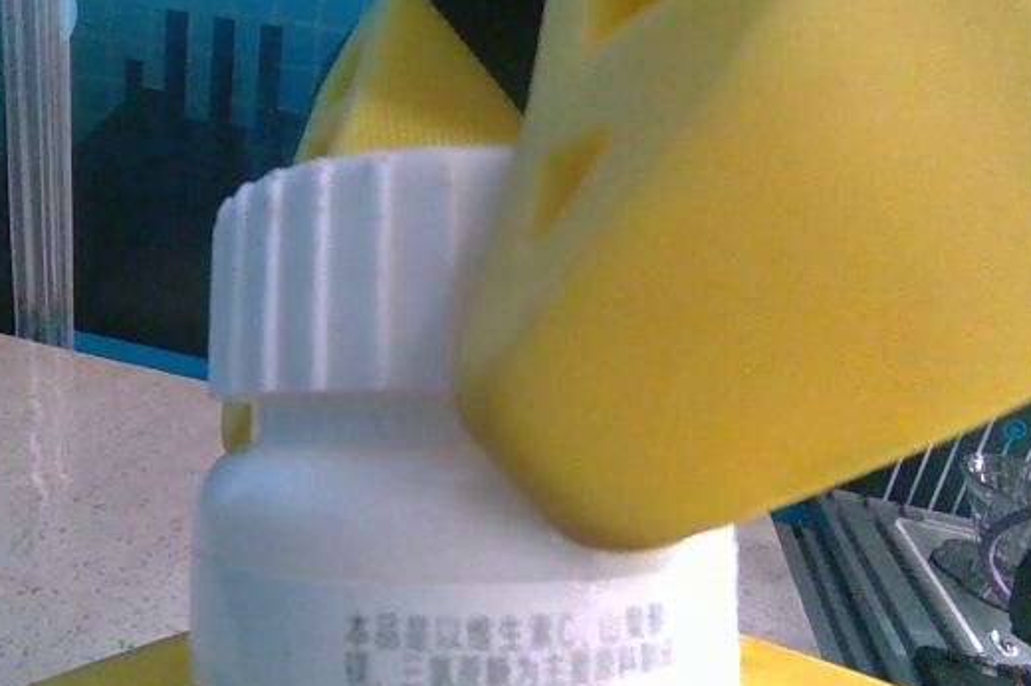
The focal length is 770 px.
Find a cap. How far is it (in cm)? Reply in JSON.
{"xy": [355, 268], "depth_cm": 4.8}
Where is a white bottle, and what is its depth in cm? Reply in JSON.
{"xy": [415, 575], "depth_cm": 4.4}
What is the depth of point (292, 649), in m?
0.05
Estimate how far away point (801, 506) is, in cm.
65.3
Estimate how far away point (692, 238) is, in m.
0.04
